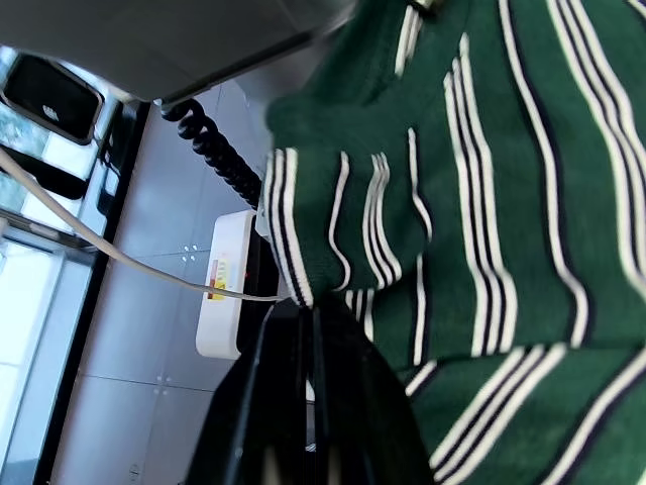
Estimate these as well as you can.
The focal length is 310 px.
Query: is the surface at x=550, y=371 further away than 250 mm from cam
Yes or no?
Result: no
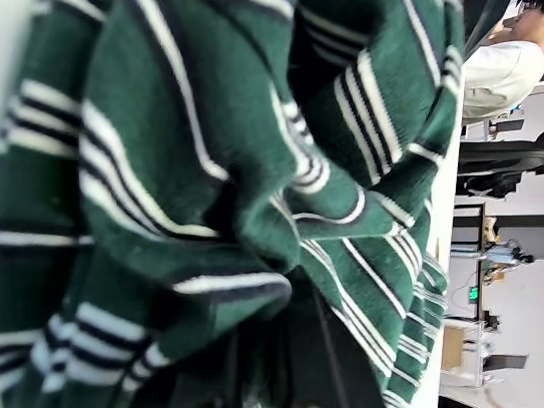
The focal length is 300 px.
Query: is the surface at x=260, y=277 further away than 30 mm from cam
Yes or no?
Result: yes
